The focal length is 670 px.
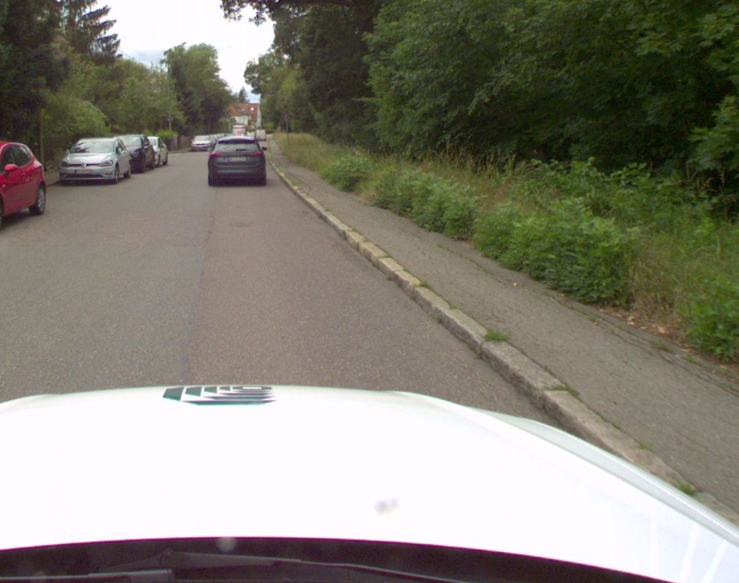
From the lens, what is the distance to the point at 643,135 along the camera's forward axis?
1319 centimetres

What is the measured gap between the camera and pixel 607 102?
1286 centimetres

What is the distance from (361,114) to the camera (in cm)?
3304

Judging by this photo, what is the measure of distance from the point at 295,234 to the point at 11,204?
4717 mm

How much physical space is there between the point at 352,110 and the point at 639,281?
95.0 ft

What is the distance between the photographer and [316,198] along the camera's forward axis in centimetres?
1415

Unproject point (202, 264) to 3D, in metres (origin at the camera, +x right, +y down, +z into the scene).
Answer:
(-1.93, -0.26, 7.63)

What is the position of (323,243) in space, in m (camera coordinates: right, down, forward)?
(-0.65, -0.61, 9.14)

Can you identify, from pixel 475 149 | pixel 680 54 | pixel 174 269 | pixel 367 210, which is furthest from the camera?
pixel 475 149

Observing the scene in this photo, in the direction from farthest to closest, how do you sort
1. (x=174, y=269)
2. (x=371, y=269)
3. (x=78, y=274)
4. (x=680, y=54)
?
(x=680, y=54) → (x=371, y=269) → (x=174, y=269) → (x=78, y=274)

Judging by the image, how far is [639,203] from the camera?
847cm

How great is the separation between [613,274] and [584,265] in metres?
0.26

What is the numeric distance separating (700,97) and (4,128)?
55.3 ft

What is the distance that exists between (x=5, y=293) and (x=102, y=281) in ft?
3.19

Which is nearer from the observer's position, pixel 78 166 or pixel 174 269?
pixel 174 269

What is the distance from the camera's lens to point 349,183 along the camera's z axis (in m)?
17.0

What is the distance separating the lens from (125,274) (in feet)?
22.5

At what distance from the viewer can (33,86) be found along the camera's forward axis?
18.5m

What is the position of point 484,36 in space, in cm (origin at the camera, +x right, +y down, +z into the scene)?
(243, -535, 1439)

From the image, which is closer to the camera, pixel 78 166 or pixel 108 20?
pixel 78 166

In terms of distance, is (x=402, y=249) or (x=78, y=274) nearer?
(x=78, y=274)

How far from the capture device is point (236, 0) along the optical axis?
33.3 metres

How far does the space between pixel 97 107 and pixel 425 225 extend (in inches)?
1072
